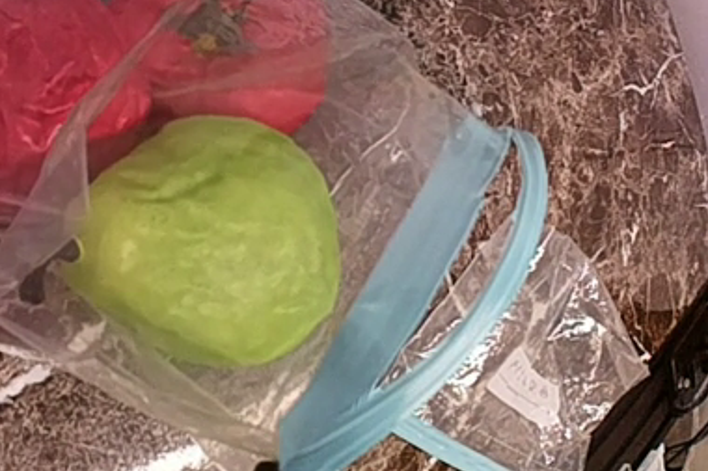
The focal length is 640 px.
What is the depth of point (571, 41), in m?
0.449
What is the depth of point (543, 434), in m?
0.334
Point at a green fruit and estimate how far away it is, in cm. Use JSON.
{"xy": [209, 244], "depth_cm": 15.5}
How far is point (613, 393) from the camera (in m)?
0.360
